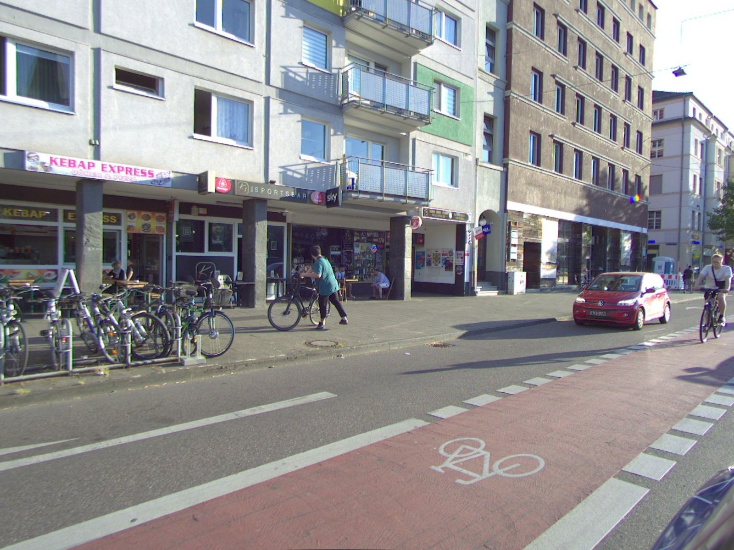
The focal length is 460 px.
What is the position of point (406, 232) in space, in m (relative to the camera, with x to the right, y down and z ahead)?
(1.49, -1.58, 17.44)

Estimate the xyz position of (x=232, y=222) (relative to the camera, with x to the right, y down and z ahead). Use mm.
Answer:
(-4505, -1678, 15020)

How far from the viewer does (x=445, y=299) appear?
1753 centimetres

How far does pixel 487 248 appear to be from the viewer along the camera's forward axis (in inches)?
885

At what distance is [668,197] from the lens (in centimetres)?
4579

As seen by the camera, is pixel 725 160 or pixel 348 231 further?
pixel 725 160

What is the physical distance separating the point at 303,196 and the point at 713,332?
415 inches

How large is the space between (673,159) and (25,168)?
52.2 m

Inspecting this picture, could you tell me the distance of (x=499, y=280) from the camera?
72.7 feet

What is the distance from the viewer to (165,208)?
13518 millimetres

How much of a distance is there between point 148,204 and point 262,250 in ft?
12.2

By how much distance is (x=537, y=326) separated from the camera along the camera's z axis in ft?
39.9

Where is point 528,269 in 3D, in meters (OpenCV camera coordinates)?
(8.67, -0.27, 25.07)

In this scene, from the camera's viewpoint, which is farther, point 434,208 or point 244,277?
point 434,208

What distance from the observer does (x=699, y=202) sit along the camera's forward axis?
4588 cm

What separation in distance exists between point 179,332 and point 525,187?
20.0m

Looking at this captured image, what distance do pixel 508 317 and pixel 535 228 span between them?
12.0 metres

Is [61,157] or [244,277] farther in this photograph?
[244,277]

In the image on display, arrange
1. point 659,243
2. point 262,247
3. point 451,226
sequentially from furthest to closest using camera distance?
point 659,243, point 451,226, point 262,247

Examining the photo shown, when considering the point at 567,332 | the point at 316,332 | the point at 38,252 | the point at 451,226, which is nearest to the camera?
the point at 316,332

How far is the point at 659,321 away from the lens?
45.3ft

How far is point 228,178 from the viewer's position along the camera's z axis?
1209cm

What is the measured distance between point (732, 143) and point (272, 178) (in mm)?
61329
